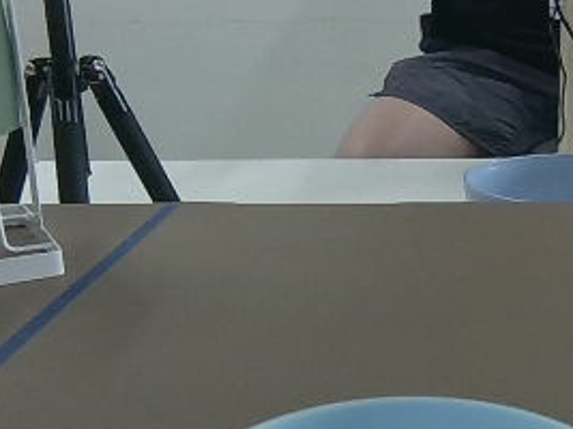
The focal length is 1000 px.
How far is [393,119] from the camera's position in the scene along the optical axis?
4.745 ft

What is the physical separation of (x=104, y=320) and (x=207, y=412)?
0.399 feet

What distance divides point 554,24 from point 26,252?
87.9 cm

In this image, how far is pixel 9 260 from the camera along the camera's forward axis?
1.823 ft

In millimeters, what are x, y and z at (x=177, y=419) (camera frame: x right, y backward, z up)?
(-41, -380, -77)

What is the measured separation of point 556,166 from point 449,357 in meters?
0.472

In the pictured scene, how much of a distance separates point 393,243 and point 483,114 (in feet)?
3.005

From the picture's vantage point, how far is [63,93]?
85.9 cm

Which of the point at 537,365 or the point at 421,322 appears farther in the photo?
the point at 421,322

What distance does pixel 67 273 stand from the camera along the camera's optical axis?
56.5 cm

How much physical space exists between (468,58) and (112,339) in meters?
1.182

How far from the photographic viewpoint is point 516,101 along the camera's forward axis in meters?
1.517

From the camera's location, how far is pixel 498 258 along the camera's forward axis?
0.551 meters

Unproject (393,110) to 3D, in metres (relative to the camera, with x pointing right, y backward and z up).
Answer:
(0.157, -1.459, 0.152)

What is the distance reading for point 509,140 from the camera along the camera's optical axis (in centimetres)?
149.7

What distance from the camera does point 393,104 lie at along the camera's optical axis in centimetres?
146.8

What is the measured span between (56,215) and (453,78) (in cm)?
92.5

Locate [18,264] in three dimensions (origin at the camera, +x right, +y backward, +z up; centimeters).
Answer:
(-14.2, -55.6, -2.7)

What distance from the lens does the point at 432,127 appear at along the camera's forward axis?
144.4 cm
